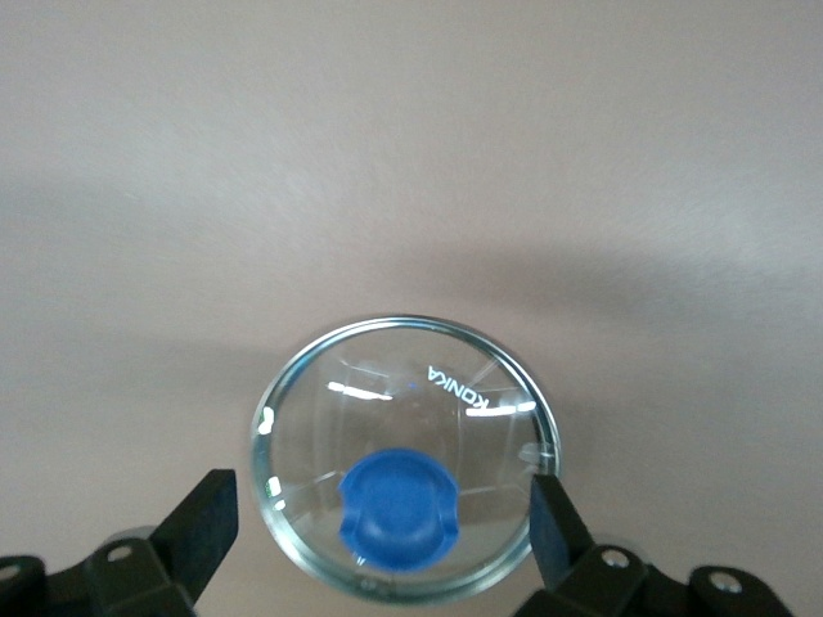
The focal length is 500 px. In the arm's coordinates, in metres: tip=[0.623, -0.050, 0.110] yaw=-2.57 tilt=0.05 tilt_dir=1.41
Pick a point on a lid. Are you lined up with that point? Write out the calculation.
Lid: at (425, 386)
Going straight down, the gripper lands at: (403, 401)
Offset right in the image ≈ 0.012 m
Offset up in the image ≈ 0.009 m
Image right, in the arm's axes = (cos(yaw), sin(yaw)) = (cos(-2.57), sin(-2.57)) = (-0.841, -0.541)
Image up, in the arm's axes = (-sin(yaw), cos(yaw)) = (0.541, -0.841)
Move = offset right × image right + offset up × image up = 0.012 × (-0.841, -0.541) + 0.009 × (0.541, -0.841) = (-0.005, -0.014) m
Goal = tip + move = (0.623, -0.050) + (-0.005, -0.014) = (0.618, -0.064) m
Length of the move = √((-0.005)² + (-0.014)²) = 0.015 m
Lined up (within 0.02 m)? 0.015 < 0.02, so yes
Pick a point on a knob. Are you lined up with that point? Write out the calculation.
Knob: at (395, 508)
Going straight down, the gripper lands at: (403, 401)
Offset right in the image ≈ -0.002 m
Offset up in the image ≈ -0.035 m
Image right, in the arm's axes = (cos(yaw), sin(yaw)) = (cos(-2.57), sin(-2.57)) = (-0.841, -0.541)
Image up, in the arm's axes = (-sin(yaw), cos(yaw)) = (0.541, -0.841)
Move = offset right × image right + offset up × image up = -0.002 × (-0.841, -0.541) + (-0.035) × (0.541, -0.841) = (-0.017, 0.031) m
Goal = tip + move = (0.623, -0.050) + (-0.017, 0.031) = (0.606, -0.019) m
Length of the move = √((-0.017)² + 0.031²) = 0.035 m
Lined up (within 0.02 m)? 0.035 ≥ 0.02, so no
